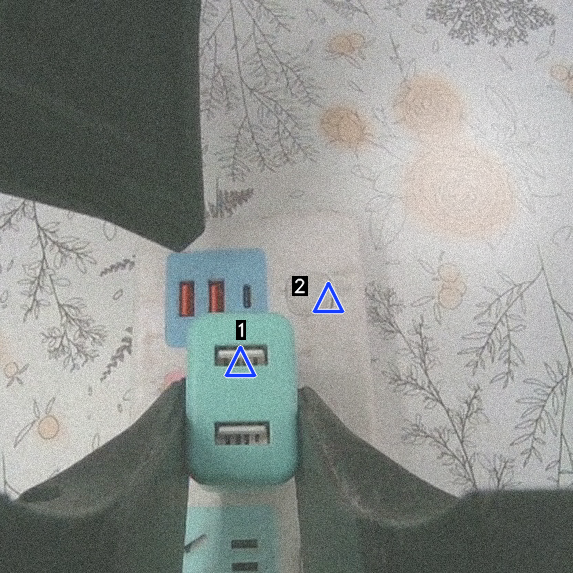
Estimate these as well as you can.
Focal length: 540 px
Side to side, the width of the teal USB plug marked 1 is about 2.5cm.
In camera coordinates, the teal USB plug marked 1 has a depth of 12.7cm.
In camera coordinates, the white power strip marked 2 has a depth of 18.0cm.
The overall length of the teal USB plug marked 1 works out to 3.9cm.
